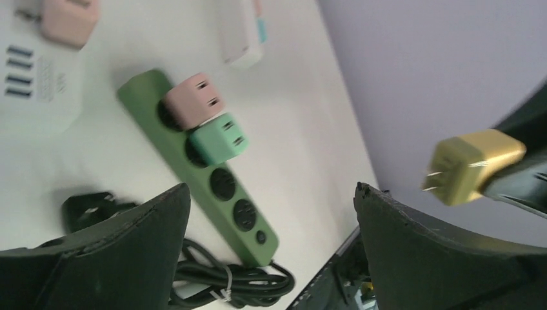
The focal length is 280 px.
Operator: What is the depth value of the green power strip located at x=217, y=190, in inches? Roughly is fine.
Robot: I'd estimate 12 inches.
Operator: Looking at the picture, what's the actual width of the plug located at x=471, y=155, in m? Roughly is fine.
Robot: Somewhere near 0.04 metres.
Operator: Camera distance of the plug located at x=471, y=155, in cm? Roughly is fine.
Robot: Around 16 centimetres.
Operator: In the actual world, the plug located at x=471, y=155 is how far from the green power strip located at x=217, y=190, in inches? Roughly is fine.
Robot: I'd say 9 inches.
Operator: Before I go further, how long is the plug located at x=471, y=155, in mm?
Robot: 61 millimetres or so.
